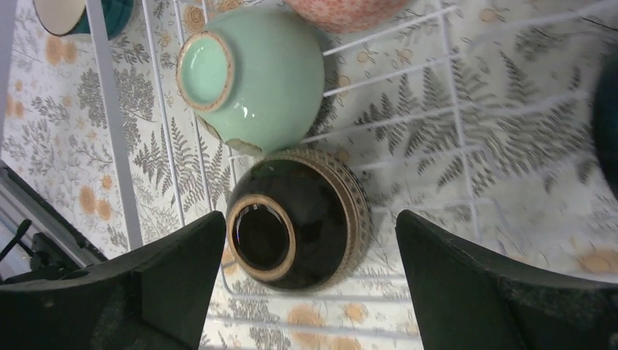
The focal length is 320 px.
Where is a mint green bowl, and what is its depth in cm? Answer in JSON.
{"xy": [250, 69], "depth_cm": 20.2}
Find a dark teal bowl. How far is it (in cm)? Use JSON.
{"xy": [71, 25], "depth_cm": 31.3}
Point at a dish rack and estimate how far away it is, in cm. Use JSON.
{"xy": [471, 200], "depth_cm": 22.3}
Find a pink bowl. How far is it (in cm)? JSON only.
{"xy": [342, 16], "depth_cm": 19.7}
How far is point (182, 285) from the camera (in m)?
0.10
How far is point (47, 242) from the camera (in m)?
0.48
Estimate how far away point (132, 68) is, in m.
0.37
